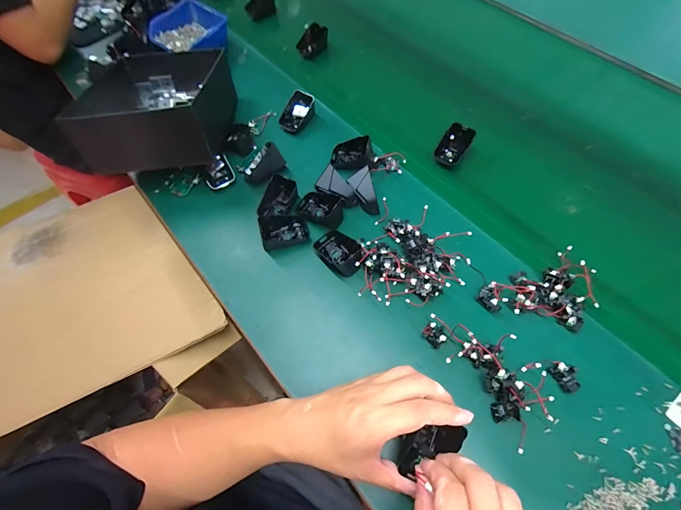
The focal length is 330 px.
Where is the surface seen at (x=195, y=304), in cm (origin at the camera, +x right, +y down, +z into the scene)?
(-25.0, 8.5, 57.2)

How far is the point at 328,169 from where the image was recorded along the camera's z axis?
0.500 m

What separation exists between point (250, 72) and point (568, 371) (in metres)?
0.648

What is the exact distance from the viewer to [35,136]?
64.5cm

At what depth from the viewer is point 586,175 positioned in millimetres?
527

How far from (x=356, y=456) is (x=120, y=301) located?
1.609 ft

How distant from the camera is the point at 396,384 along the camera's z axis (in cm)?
32.5

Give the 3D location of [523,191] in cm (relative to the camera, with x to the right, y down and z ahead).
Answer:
(29.2, -10.1, 53.0)

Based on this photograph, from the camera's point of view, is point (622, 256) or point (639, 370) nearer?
point (639, 370)

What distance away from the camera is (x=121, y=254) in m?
0.610

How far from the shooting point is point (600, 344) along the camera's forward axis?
40.7cm

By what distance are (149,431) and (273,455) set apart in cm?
13.8

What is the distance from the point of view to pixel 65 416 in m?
0.714

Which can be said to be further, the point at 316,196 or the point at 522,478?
the point at 316,196

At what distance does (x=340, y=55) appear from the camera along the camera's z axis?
2.217 feet

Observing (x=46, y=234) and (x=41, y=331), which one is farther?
(x=46, y=234)

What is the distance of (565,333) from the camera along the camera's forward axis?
41.5 cm

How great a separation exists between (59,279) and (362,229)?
1.761 ft

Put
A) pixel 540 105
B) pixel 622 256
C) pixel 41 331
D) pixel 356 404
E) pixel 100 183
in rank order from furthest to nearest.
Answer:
pixel 100 183, pixel 540 105, pixel 41 331, pixel 622 256, pixel 356 404

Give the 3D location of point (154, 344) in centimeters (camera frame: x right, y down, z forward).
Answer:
(-30.3, 14.5, 54.1)

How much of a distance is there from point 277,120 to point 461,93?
34.7cm

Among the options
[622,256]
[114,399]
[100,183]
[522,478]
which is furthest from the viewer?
[100,183]

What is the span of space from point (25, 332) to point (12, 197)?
1053mm
